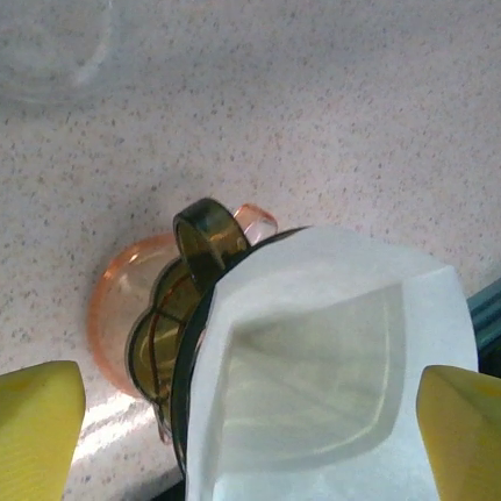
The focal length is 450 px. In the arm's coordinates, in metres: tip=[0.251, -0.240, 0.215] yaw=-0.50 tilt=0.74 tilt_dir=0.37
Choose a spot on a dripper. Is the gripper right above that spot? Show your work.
Dripper: at (159, 343)
Spot straight below the gripper: (174, 349)
Offset right in the image ≈ 0.021 m (measured in the arm's xy plane; from this camera angle, the point appears left of the landing spot)
Offset up in the image ≈ -0.013 m
Image right, in the arm's axes = (cos(yaw), sin(yaw)) = (cos(-0.50), sin(-0.50)) = (0.878, -0.479)
Image up, in the arm's axes = (-sin(yaw), cos(yaw)) = (0.479, 0.878)
Move = offset right * image right + offset up * image up = 0.021 * (0.878, -0.479) + (-0.013) * (0.479, 0.878) = (0.012, -0.021) m
New position = tip + move = (0.251, -0.240) + (0.012, -0.021) = (0.263, -0.261) m
Distance to move = sqrt(0.012^2 + (-0.021)^2) = 0.024 m
Lined up (within 0.02 m)? 0.024 >= 0.02, so no
